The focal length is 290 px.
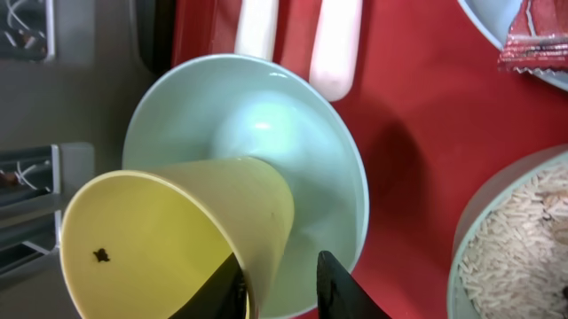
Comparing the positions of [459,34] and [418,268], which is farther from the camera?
[418,268]

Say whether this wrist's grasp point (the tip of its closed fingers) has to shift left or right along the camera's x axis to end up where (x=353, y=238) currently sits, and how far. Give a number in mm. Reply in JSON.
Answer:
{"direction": "right", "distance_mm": 32}

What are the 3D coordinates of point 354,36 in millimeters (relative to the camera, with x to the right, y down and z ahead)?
(34, -57, 135)

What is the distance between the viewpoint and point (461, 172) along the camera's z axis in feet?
0.443

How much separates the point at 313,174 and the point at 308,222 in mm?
28

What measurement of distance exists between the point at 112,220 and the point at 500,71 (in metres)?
0.174

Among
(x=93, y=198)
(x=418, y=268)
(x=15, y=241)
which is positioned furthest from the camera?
(x=418, y=268)

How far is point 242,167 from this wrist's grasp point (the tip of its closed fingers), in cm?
5.1

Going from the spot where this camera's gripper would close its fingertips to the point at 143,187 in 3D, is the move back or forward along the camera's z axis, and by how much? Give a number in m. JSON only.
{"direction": "forward", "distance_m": 0.024}

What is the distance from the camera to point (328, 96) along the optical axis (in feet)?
0.473

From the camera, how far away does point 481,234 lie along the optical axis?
125mm

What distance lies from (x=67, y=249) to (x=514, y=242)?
0.178 metres

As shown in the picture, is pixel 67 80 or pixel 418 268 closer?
pixel 67 80

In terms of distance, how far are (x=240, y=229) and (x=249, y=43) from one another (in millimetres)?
103

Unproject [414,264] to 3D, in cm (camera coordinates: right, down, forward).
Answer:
(6.9, 5.5, 14.9)

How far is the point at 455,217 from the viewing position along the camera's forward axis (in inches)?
5.48

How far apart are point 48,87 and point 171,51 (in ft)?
0.222

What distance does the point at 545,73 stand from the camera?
0.103m

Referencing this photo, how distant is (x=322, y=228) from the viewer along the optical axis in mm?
155

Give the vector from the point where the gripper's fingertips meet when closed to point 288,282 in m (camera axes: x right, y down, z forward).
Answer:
(0.004, 0.026, 0.048)

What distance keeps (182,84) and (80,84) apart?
0.153ft

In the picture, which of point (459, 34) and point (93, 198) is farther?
point (459, 34)

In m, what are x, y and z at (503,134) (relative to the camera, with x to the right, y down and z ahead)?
(0.099, -0.011, 0.127)

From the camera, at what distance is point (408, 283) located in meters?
0.152

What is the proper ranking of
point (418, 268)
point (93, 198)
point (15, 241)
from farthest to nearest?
point (418, 268), point (15, 241), point (93, 198)

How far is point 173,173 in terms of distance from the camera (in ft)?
0.305

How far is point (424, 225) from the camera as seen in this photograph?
0.144 meters
